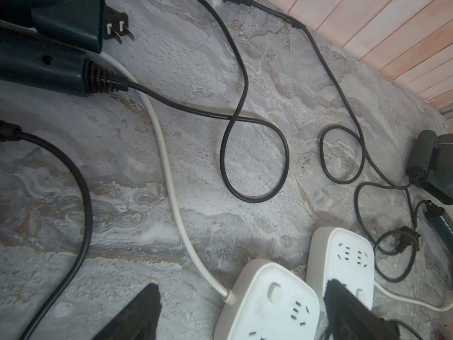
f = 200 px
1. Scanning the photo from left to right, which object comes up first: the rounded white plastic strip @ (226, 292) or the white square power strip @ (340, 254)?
The rounded white plastic strip.
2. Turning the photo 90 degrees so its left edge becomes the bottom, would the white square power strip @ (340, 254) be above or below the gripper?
Above.
